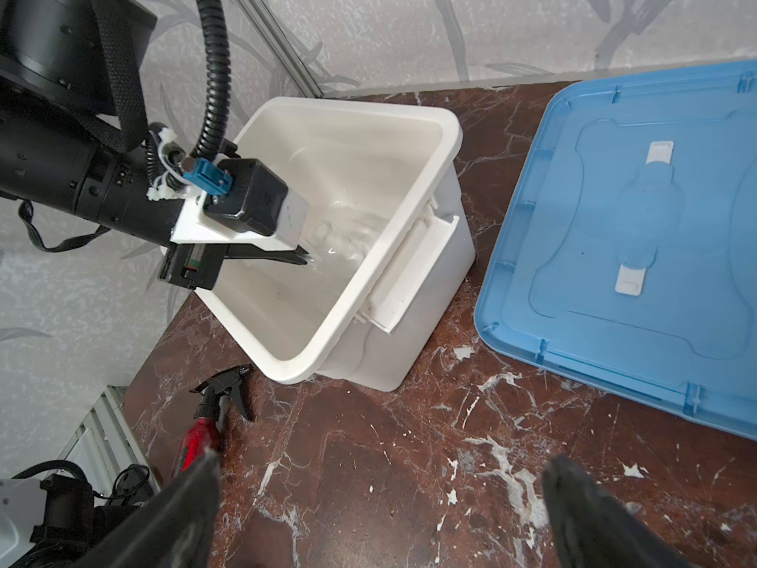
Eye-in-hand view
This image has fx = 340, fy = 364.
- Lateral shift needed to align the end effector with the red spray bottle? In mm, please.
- About 220 mm to the left, I think.
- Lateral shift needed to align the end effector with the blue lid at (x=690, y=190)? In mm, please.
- About 296 mm to the right, I think.
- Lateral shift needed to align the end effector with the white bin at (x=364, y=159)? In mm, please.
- About 10 mm to the left, I think.
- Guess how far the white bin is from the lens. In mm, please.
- I'd say 409 mm.
